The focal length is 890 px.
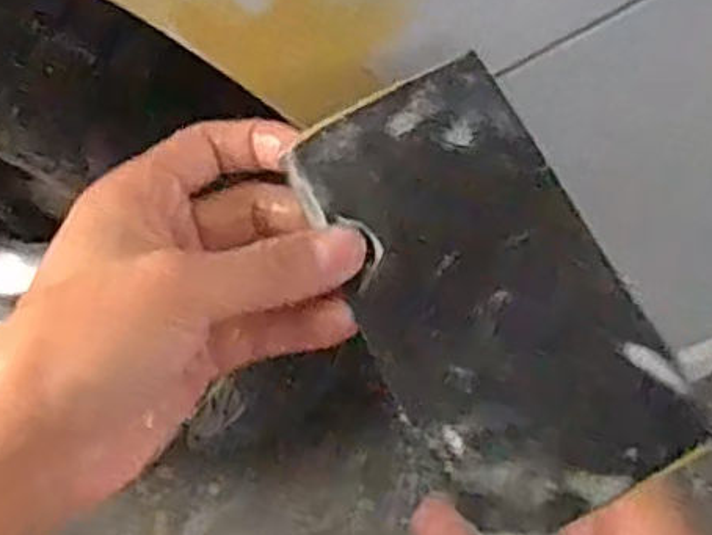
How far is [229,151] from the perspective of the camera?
0.296 m

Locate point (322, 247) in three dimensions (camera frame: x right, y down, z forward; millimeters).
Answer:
(-10, -7, 268)

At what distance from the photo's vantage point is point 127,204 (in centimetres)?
27.3

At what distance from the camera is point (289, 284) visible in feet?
0.867

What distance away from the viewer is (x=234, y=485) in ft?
2.725

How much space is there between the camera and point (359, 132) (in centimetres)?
28.4

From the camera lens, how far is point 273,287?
0.261 m

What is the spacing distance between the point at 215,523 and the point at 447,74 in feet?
2.057

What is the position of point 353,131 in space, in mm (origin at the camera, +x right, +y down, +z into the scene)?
(-1, -44, 284)

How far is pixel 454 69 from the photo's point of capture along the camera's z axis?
288mm

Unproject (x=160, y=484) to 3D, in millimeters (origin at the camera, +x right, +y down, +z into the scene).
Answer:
(-176, 190, 819)

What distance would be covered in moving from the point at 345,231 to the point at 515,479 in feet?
0.278

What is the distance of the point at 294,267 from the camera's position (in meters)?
0.264

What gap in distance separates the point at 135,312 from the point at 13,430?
42 millimetres

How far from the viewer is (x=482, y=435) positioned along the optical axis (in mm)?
257
